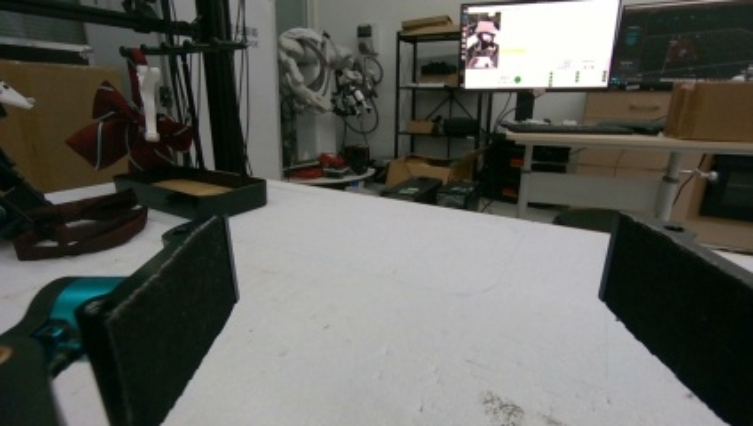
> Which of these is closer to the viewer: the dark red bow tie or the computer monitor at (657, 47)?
dark red bow tie
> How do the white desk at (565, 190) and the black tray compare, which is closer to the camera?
black tray
